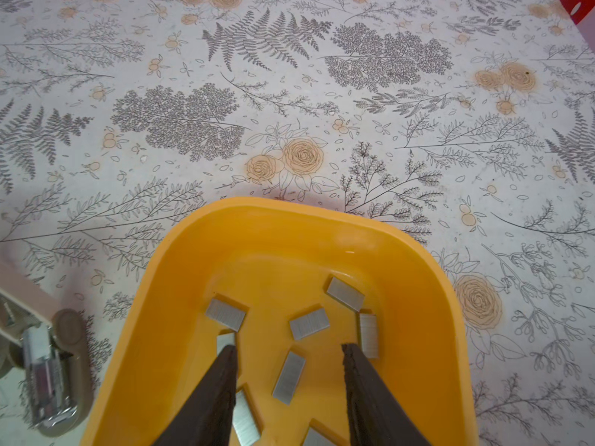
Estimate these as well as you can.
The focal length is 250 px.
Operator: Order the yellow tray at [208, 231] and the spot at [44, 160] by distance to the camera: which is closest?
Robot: The yellow tray at [208, 231]
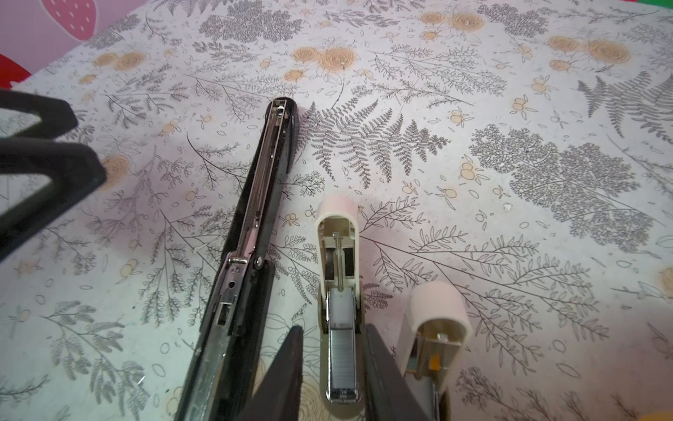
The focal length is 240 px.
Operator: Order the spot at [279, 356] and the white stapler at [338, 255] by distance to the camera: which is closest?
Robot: The spot at [279, 356]
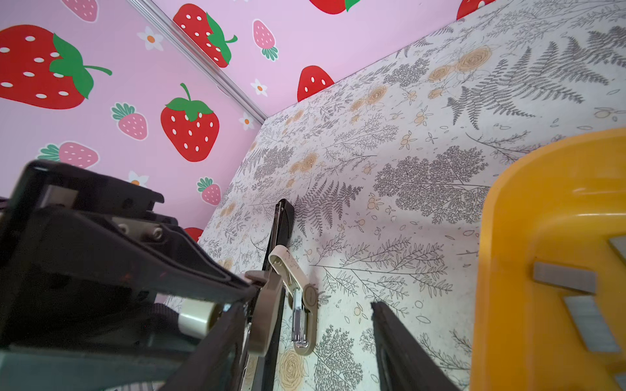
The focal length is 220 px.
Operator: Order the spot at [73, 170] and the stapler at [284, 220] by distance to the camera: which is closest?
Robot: The spot at [73, 170]
